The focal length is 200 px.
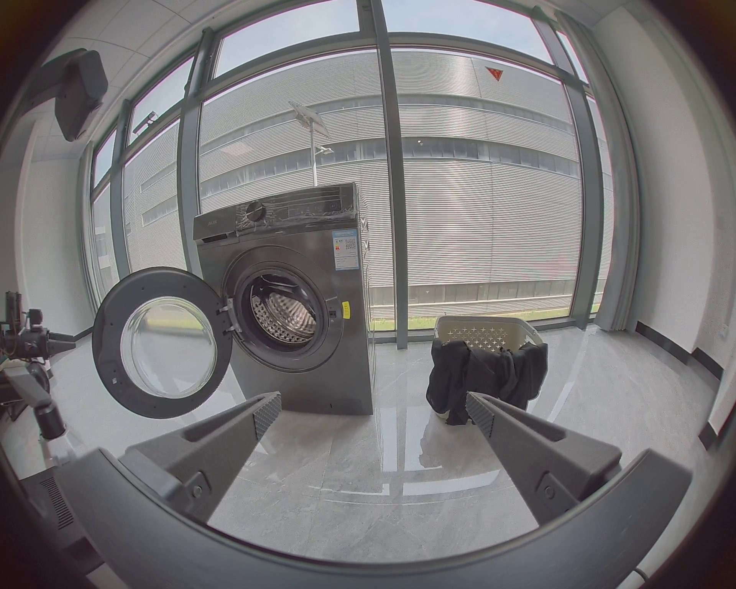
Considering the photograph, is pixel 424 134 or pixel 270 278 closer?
pixel 270 278

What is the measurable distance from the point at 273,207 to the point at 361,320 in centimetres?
41.9

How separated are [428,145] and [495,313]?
46.07 inches

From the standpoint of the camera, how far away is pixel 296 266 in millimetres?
560

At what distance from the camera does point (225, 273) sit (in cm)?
58.0

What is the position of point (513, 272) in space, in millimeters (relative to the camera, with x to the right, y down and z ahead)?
(977, -146, 1155)

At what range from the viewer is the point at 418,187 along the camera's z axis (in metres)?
1.051

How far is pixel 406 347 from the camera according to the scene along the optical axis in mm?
1208

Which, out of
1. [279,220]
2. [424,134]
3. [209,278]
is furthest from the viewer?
[424,134]

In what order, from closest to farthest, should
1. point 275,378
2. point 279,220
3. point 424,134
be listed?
point 279,220, point 275,378, point 424,134

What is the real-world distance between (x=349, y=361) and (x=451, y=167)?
1.160 metres

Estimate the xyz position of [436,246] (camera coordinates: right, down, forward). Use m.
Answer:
(0.412, -0.288, 1.149)

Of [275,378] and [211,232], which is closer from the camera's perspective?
[211,232]

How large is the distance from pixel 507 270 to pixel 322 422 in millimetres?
1370

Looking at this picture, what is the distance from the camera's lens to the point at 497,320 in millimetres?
734

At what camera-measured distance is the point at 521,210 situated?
1.028 metres

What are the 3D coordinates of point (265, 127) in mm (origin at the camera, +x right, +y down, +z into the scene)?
(-675, -1091, 967)

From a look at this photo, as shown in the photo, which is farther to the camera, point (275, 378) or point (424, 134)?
point (424, 134)

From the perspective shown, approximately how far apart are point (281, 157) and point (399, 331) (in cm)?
130.4

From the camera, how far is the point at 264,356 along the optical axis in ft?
2.187

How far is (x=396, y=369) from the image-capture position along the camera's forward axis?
102.2 centimetres

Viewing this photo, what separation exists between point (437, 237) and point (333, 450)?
117.5cm

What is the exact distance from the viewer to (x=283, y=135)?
38.82 inches
